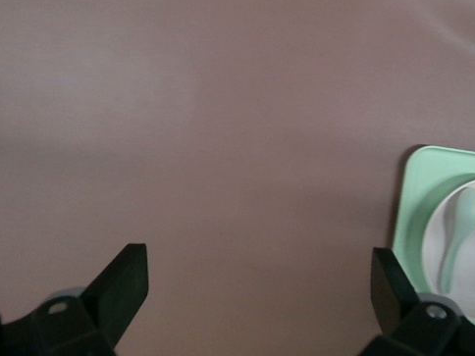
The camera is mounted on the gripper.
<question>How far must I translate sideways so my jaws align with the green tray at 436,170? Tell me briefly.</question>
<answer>8.5 inches right or so.</answer>
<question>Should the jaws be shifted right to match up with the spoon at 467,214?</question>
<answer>Yes</answer>
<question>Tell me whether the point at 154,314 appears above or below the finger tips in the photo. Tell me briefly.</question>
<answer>The point at 154,314 appears below the finger tips in the photo.</answer>
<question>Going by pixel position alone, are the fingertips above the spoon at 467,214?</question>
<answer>No.</answer>
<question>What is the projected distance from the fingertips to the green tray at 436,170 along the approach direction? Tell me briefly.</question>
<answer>About 13.8 inches along the axis.</answer>
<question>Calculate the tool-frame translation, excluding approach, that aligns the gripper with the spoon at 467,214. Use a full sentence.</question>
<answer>It's 10.0 inches right and 3.4 inches down in the gripper's frame.</answer>
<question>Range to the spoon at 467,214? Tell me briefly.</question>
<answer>The depth is 19.8 inches.</answer>
